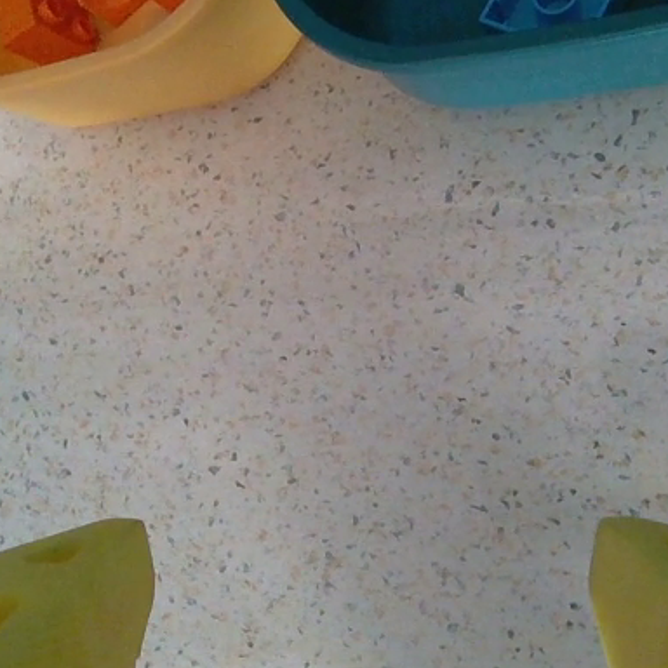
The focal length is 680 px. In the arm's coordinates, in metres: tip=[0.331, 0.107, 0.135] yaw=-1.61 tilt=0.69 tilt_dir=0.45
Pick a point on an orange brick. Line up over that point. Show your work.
Orange brick: pixel (46, 26)
Going straight down, the gripper lands at: (516, 464)
Gap right in the image: about -0.164 m
Gap up in the image: about 0.162 m
Image right, in the arm's axes = (cos(yaw), sin(yaw)) = (cos(-1.61), sin(-1.61)) = (-0.039, -0.999)
Image up, in the arm's axes = (-sin(yaw), cos(yaw)) = (0.999, -0.039)
Move = gap right * image right + gap up * image up = -0.164 * (-0.039, -0.999) + 0.162 * (0.999, -0.039) = (0.168, 0.158) m
New position = tip + move = (0.331, 0.107) + (0.168, 0.158) = (0.499, 0.265) m
Length of the move = sqrt(0.168^2 + 0.158^2) = 0.231 m
Lined up to begin with (within 0.02 m)? 0.231 >= 0.02, so no
